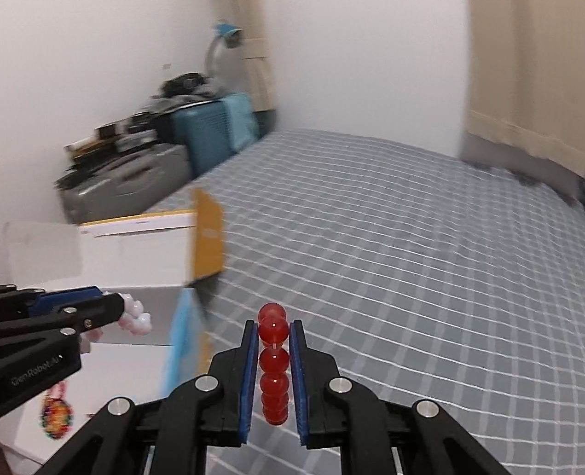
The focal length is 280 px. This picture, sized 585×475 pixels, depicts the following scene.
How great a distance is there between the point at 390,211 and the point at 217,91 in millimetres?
809

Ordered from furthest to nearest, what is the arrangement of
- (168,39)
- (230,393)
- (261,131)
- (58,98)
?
(261,131), (168,39), (58,98), (230,393)

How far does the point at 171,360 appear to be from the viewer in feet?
0.737

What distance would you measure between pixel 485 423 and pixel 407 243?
425mm

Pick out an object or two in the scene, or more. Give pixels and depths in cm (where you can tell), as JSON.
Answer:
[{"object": "grey checked bedsheet", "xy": [430, 306], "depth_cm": 44.0}, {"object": "red bead bracelet", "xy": [275, 366]}]

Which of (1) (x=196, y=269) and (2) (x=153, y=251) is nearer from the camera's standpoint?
(1) (x=196, y=269)

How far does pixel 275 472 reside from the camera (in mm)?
227

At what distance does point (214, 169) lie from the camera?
3.233 ft

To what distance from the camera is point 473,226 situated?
66.4 centimetres

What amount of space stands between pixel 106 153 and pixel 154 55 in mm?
496

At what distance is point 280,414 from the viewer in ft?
0.413

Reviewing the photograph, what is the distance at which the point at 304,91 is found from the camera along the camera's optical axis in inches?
45.14

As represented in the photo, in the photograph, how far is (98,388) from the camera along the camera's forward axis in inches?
11.52

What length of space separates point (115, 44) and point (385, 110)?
1102mm

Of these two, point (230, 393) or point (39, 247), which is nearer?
point (230, 393)

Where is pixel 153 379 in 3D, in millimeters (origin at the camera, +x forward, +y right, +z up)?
(317, -190, -192)

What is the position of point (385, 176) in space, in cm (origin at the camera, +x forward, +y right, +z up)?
(88.9, 30.5, 20.5)

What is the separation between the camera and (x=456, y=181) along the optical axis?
2.792ft
